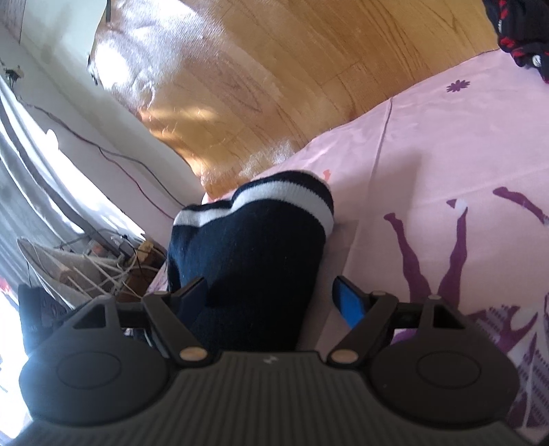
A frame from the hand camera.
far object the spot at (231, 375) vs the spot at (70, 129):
the spot at (70, 129)
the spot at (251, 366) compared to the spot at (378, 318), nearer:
the spot at (251, 366)
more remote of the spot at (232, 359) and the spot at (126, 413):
the spot at (232, 359)
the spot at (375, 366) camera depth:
5.1 centimetres
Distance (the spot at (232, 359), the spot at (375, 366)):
3.5 centimetres
